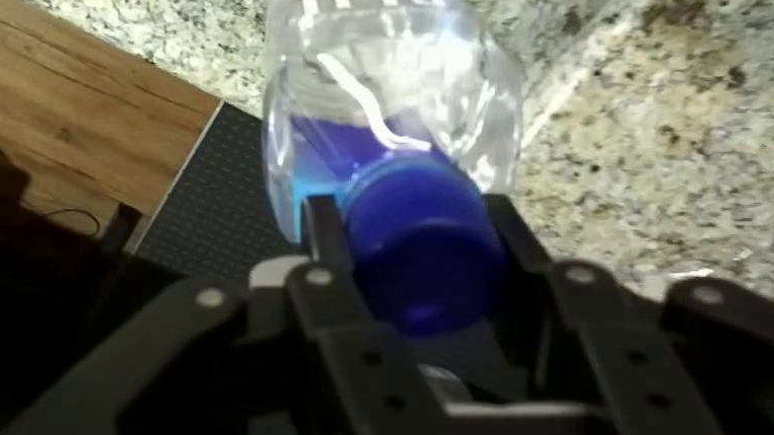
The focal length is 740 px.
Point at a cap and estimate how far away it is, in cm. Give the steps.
Location: (428, 248)
Opposite edges: (383, 161), (459, 329)
Span in pixels = sqrt((459 - 383)**2 + (329 - 161)**2) = 184 px
Actual span ~ 3.8 cm
Distance from the camera = focal length * actual span / span in pixels = 740 * 3.8 / 184 = 15.3 cm
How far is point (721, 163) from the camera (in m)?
0.496
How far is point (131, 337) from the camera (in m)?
0.109
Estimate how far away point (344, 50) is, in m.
0.186
